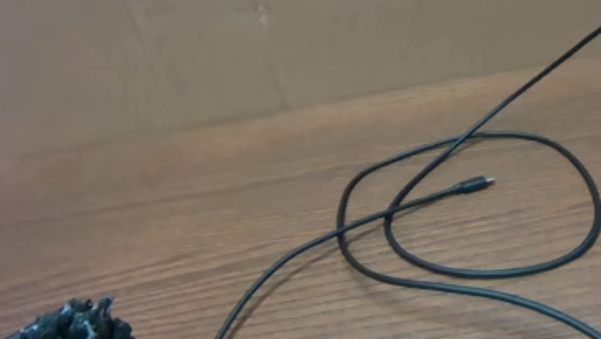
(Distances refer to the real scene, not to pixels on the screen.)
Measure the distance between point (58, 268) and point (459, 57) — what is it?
444 mm

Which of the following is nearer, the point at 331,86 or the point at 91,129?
the point at 331,86

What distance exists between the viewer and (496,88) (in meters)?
0.55

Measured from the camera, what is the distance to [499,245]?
0.35 meters

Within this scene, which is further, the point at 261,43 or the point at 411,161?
the point at 261,43

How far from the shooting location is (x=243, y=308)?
1.237ft

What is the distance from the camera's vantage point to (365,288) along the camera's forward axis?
356mm

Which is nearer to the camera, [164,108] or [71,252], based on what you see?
[71,252]

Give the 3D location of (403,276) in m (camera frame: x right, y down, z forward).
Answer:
(0.069, 0.071, 0.354)

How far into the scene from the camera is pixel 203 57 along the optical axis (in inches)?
25.34

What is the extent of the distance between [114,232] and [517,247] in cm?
35.6

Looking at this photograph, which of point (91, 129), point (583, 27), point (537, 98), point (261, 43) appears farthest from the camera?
point (91, 129)

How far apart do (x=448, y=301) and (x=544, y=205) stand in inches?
4.33

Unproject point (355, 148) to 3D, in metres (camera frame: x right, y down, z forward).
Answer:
(0.056, -0.021, 0.522)

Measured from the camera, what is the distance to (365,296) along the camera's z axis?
0.35 m

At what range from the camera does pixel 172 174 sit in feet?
1.93

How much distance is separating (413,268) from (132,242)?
0.26m

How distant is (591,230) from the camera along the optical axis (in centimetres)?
33.0

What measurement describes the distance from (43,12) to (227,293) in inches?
17.56

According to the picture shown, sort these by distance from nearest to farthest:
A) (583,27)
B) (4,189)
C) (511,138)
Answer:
(511,138), (583,27), (4,189)

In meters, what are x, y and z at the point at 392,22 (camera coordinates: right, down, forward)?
(0.102, -0.163, 0.577)

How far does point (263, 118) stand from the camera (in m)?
0.65

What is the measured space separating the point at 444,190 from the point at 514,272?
0.336ft
